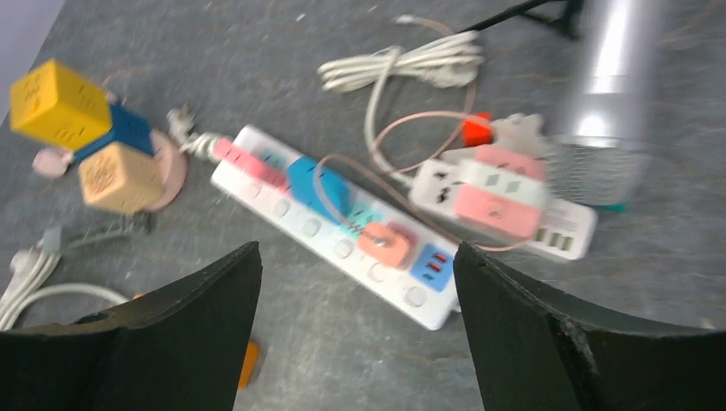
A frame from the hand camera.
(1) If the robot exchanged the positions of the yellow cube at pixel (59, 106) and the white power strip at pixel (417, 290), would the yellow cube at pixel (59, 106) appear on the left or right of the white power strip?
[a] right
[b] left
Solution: [a]
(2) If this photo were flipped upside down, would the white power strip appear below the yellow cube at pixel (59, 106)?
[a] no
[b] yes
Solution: [a]
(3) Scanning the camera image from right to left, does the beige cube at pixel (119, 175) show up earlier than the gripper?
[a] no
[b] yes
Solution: [a]
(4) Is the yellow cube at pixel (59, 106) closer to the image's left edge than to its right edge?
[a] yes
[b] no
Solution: [a]
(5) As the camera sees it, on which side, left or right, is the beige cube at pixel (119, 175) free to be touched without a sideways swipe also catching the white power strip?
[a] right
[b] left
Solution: [b]
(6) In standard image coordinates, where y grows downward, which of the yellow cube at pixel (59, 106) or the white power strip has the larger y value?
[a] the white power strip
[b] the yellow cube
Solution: [a]
